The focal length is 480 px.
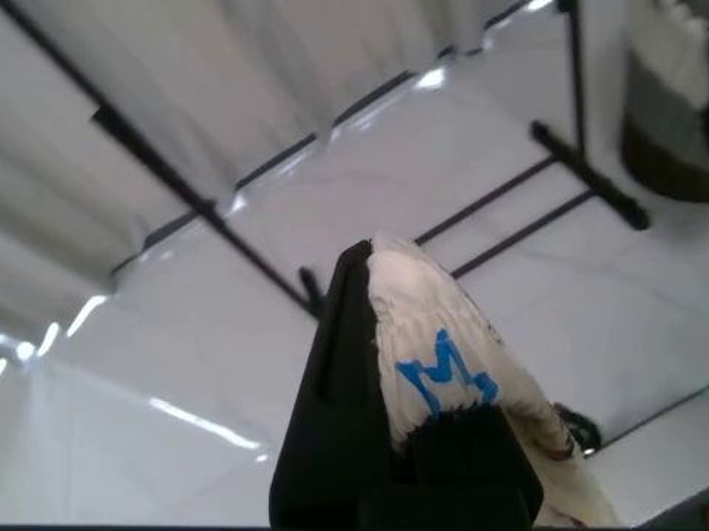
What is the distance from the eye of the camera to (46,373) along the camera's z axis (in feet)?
5.11

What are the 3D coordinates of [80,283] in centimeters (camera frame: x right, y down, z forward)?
(-92.2, 6.2, 155.5)

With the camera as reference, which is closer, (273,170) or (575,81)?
(575,81)

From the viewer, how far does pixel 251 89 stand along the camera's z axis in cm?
146.2

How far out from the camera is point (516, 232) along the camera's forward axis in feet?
3.77

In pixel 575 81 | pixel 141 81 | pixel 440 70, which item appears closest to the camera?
pixel 575 81

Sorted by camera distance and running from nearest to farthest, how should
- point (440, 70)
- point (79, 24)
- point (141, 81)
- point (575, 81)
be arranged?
point (575, 81) → point (79, 24) → point (141, 81) → point (440, 70)

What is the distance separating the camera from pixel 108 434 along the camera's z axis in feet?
4.34

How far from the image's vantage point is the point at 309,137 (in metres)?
1.61

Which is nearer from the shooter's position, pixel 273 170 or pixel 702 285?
pixel 702 285

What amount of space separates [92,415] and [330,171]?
3.411 feet

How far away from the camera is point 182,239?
1650 millimetres

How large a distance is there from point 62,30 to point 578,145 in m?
1.26

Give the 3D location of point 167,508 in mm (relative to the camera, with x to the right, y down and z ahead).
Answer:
(-456, 593, 1132)

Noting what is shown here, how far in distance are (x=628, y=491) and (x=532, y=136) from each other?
0.91 meters

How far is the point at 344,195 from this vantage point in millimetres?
1452

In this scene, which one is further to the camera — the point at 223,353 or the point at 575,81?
the point at 223,353

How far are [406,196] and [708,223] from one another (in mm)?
683

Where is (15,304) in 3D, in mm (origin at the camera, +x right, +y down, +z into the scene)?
(-1098, 127, 1481)

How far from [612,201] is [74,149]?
1451 millimetres

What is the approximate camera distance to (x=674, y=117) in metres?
0.82

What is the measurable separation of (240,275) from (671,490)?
1165mm

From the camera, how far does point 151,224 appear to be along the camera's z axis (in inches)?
65.43
